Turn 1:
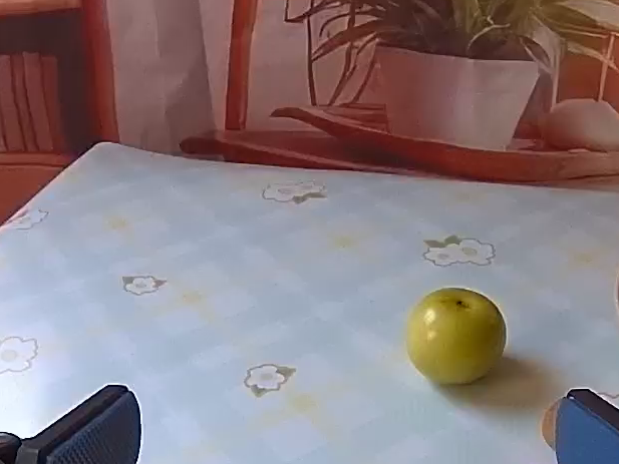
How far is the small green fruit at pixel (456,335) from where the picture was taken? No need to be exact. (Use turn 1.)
roughly 34 cm
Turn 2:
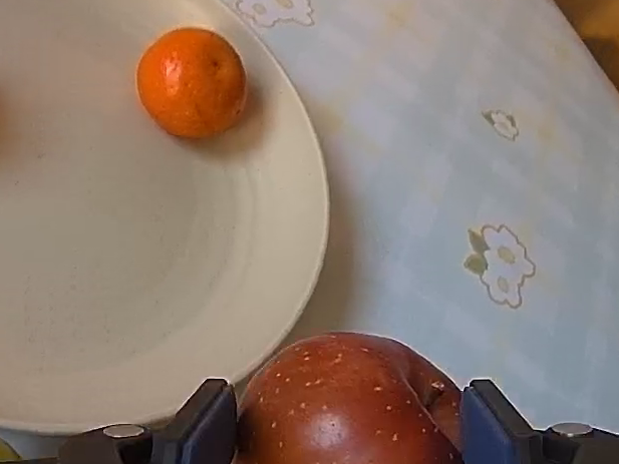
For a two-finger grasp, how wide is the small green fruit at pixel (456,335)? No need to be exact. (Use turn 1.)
roughly 5 cm
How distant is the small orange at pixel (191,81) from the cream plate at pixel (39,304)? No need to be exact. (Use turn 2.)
roughly 9 cm
